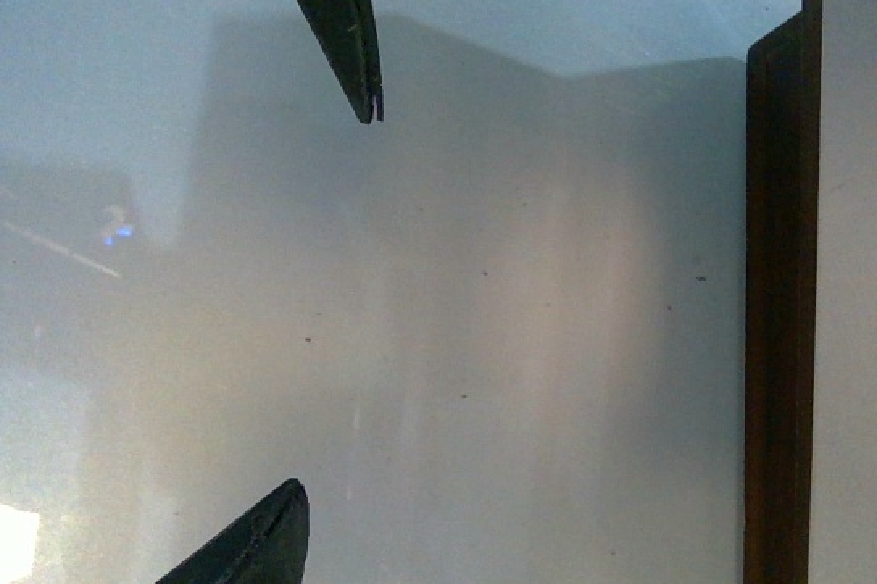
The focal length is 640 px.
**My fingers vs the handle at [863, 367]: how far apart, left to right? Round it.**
right by 0.04 m

